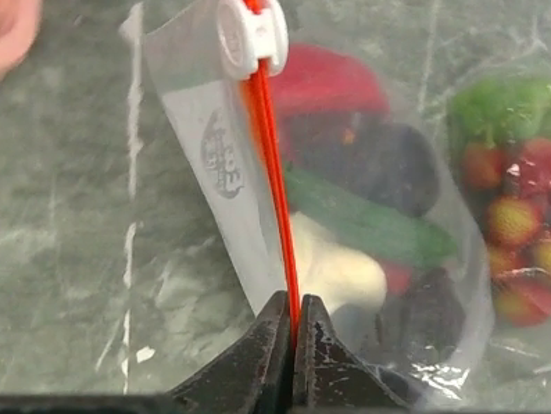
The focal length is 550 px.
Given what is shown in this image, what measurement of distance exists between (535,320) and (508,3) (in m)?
0.271

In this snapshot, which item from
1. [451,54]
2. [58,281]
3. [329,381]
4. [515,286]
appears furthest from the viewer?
[451,54]

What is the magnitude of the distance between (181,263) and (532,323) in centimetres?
24.3

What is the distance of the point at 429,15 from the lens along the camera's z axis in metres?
0.402

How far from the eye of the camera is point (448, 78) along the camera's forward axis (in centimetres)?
40.5

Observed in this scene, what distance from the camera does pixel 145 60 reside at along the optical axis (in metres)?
0.285

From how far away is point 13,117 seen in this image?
0.252m

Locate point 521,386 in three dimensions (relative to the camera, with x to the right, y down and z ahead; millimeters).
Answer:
(194, 142, 406)

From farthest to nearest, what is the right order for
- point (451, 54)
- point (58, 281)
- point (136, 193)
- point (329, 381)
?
point (451, 54)
point (136, 193)
point (58, 281)
point (329, 381)

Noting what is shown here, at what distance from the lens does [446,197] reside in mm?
370

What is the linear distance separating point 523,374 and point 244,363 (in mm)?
387

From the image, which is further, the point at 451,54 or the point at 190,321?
the point at 451,54

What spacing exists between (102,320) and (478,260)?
0.803 feet

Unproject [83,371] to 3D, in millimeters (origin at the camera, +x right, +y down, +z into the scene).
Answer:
(-87, 75, 251)

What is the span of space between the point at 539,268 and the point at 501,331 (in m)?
0.064

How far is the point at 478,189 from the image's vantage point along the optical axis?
0.366 m

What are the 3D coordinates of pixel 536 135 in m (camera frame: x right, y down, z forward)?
(0.173, -0.048, 0.349)

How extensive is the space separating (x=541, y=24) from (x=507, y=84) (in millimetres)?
170

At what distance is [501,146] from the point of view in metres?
0.354

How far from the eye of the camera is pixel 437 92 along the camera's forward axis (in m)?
0.397

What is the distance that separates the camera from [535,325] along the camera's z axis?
0.357 metres

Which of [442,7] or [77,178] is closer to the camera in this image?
[77,178]

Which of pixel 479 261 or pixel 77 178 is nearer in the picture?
pixel 77 178
